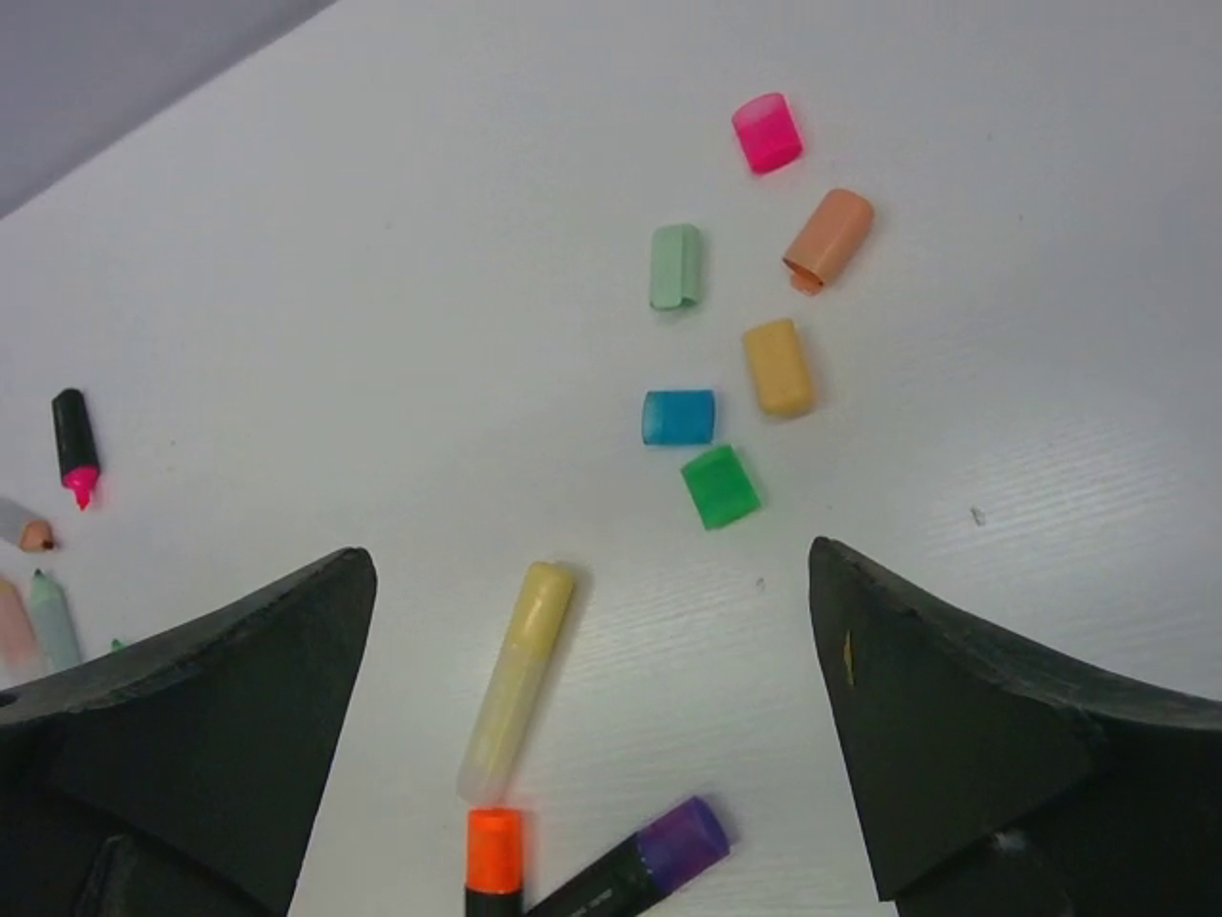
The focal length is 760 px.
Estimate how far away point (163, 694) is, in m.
0.081
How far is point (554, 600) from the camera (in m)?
0.350
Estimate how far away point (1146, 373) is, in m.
0.287
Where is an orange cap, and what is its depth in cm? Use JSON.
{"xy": [493, 830], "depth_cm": 34.3}
